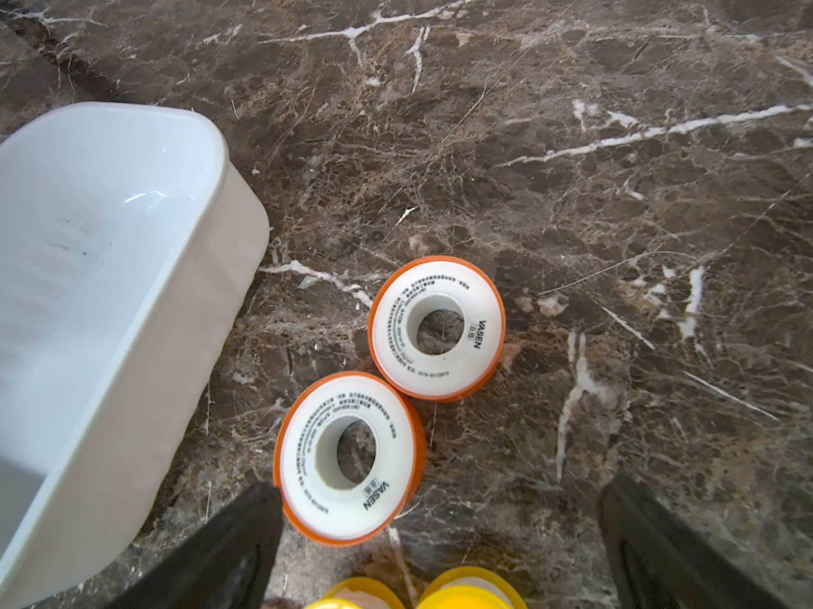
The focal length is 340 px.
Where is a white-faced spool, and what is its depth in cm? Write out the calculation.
Position in the image: (436, 284)
Opposite edges: (421, 398), (452, 257)
Span in pixels = sqrt((452 - 421)^2 + (398 - 257)^2) = 144 px
Real span: about 7.1 cm
Distance = focal length * real span / span in pixels = 340 * 7.1 / 144 = 16.8 cm
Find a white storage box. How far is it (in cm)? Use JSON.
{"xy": [111, 223], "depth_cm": 24.8}
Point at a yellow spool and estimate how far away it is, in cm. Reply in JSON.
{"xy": [466, 586], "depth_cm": 13.6}
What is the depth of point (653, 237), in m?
0.195
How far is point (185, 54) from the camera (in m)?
0.346
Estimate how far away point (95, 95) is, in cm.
35.0
